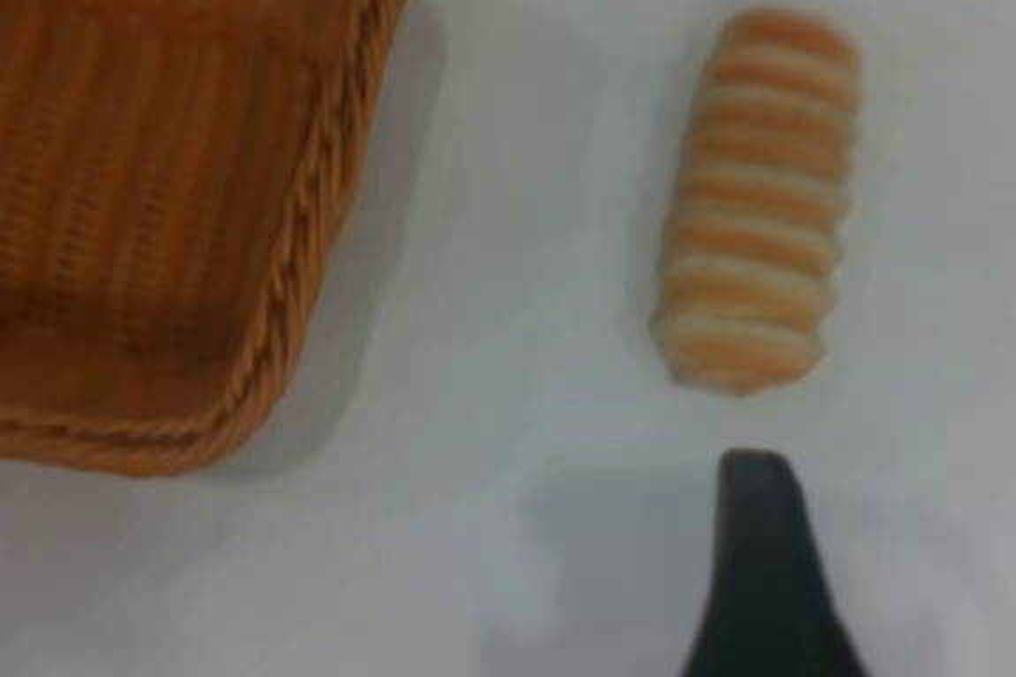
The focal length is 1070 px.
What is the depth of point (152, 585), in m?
0.364
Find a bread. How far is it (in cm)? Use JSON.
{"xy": [751, 251], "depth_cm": 36.6}
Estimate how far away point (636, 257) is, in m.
0.404
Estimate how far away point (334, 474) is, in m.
0.377
